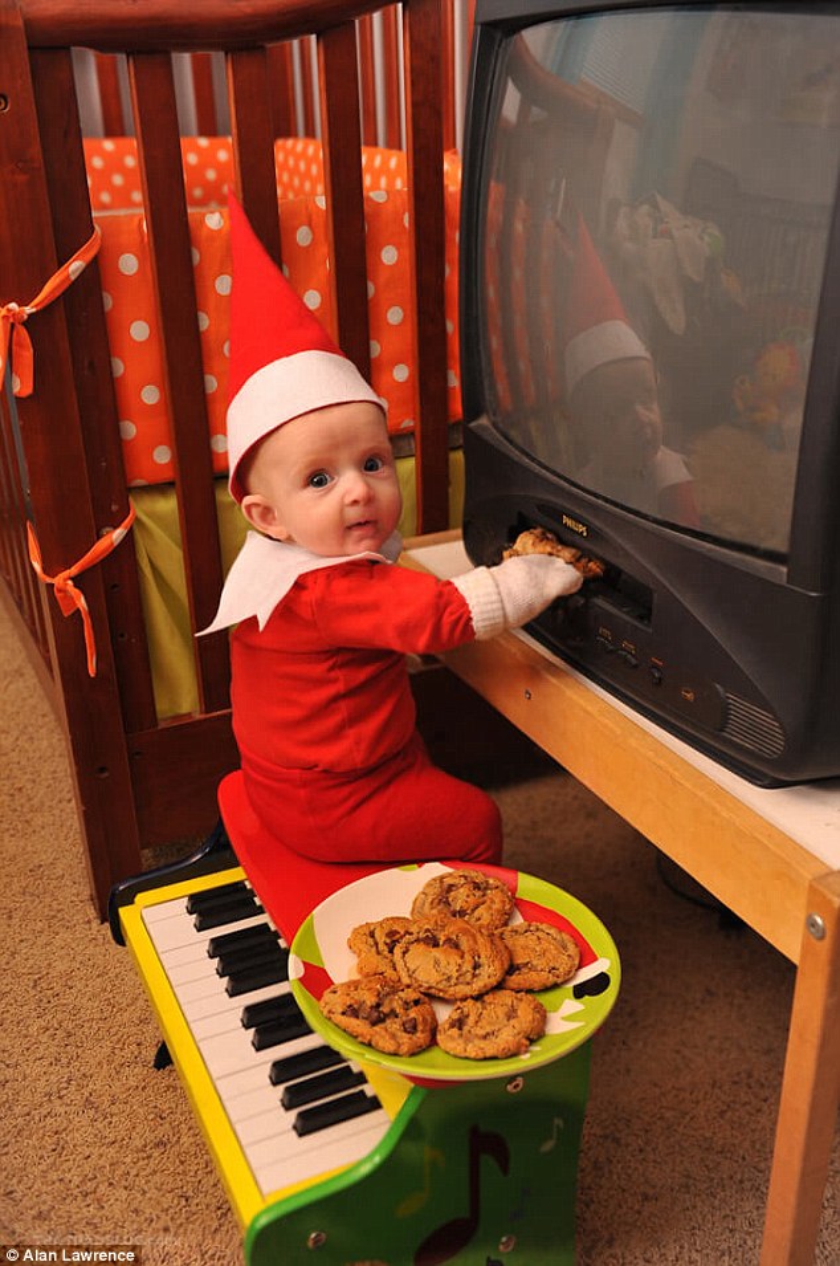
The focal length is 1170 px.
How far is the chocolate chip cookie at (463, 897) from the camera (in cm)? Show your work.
Endpoints: (415, 897), (516, 911)
True span ≈ 8.7 cm
Span in pixels = √((516 − 415)² + (911 − 897)²) = 102 px
Depth = focal length × true span ÷ span in pixels = 1170 × 8.7 ÷ 102 = 99.8 cm
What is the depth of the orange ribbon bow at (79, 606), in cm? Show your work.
Endpoints: (131, 508), (89, 677)
True span ≈ 19.8 cm
Span in pixels = √((131 − 89)² + (677 − 508)²) = 174 px
Depth = focal length × true span ÷ span in pixels = 1170 × 19.8 ÷ 174 = 133.1 cm
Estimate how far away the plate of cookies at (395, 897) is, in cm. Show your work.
Endpoints: (290, 982), (619, 963)
True span ≈ 25.9 cm
Span in pixels = √((619 − 290)² + (982 − 963)²) = 330 px
Depth = focal length × true span ÷ span in pixels = 1170 × 25.9 ÷ 330 = 91.8 cm
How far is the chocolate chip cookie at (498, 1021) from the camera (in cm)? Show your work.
Endpoints: (437, 1029), (546, 1025)
True span ≈ 8.1 cm
Span in pixels = √((546 − 437)² + (1029 − 1025)²) = 109 px
Depth = focal length × true span ÷ span in pixels = 1170 × 8.1 ÷ 109 = 86.9 cm
